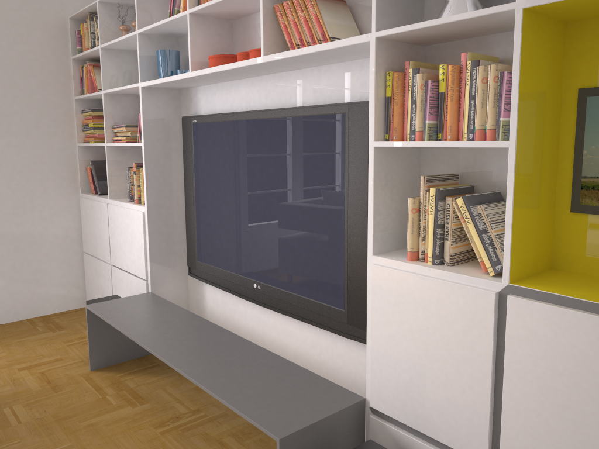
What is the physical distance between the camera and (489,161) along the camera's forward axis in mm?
1864

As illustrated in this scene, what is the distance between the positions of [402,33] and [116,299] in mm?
2530

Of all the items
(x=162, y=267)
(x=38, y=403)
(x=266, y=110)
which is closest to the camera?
(x=266, y=110)

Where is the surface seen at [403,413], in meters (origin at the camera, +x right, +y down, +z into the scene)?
(0.38, 0.73, 1.89)

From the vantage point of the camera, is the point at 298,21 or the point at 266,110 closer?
the point at 298,21

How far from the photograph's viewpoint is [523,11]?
1448 mm

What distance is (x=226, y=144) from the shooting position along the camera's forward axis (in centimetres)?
303

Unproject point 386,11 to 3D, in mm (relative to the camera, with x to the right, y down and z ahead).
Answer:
(314, -731, 1873)

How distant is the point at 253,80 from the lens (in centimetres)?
290

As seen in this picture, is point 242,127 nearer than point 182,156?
Yes

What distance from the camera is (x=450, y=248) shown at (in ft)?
5.83

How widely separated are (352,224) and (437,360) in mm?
746

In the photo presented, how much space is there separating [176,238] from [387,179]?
2.07 meters

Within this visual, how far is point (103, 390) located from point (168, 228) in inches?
43.6

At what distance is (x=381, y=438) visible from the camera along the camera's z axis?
199 centimetres

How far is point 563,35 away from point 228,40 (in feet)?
6.23

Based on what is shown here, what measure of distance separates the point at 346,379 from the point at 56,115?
3.28 meters

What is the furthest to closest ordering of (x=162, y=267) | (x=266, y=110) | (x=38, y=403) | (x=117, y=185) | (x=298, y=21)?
1. (x=117, y=185)
2. (x=162, y=267)
3. (x=38, y=403)
4. (x=266, y=110)
5. (x=298, y=21)

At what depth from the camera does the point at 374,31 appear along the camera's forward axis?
6.07 ft

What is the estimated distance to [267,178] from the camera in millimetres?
2754

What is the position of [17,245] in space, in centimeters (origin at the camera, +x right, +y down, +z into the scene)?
(-229, 26, 421)

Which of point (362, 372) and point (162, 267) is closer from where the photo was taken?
point (362, 372)

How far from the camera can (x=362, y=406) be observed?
6.74 feet
